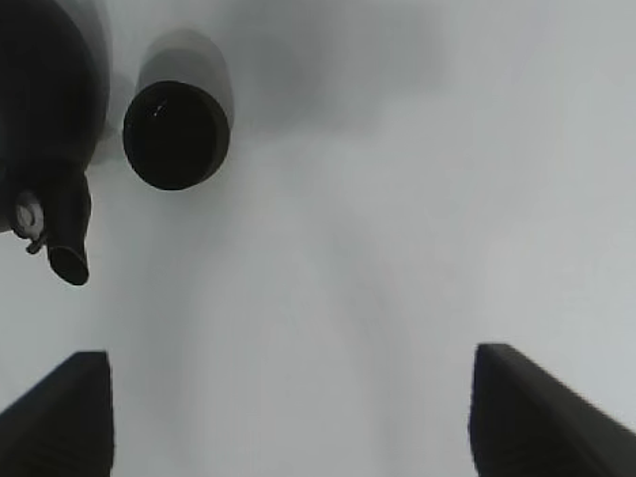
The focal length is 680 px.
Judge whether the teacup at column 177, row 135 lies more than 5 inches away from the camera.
yes
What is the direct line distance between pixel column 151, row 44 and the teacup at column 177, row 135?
The distance of pixel column 151, row 44 from the teacup at column 177, row 135 is about 52 millimeters.
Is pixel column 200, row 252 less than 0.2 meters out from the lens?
no
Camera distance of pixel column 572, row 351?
In camera coordinates, pixel column 572, row 351 has a depth of 308 millimeters.
